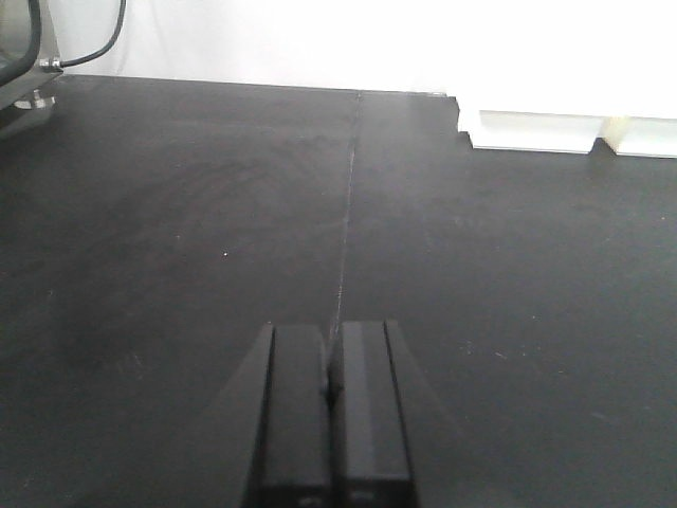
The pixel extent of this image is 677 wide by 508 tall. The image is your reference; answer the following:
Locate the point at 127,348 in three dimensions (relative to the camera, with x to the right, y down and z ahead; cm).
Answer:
(-12.4, 7.3, 32.4)

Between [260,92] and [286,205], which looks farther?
[260,92]

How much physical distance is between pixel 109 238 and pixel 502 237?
32.6cm

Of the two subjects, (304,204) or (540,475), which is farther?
(304,204)

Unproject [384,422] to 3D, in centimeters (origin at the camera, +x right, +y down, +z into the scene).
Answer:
(0.9, 3.0, 8.1)

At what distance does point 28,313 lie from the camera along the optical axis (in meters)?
0.35

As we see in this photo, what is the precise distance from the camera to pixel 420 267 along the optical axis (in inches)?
15.84

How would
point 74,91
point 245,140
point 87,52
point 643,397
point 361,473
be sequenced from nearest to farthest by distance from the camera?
point 361,473, point 643,397, point 245,140, point 74,91, point 87,52

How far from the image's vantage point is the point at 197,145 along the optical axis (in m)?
0.59

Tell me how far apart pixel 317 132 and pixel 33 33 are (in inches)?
14.33

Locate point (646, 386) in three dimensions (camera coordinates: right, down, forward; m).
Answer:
(0.189, 0.093, 0.312)

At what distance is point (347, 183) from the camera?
0.52 meters

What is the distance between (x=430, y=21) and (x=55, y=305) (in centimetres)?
60.4

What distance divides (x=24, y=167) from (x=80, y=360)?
0.30 meters

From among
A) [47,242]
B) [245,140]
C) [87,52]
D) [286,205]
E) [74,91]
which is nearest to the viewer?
[47,242]

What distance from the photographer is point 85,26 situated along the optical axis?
0.77 metres

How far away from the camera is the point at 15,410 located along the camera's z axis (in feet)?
0.93

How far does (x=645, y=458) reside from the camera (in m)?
0.27

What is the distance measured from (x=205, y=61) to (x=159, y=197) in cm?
37.9

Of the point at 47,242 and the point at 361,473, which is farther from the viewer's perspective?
the point at 47,242

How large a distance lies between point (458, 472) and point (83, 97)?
2.491ft

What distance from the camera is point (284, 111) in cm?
68.5

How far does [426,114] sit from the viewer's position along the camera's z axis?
2.254 feet
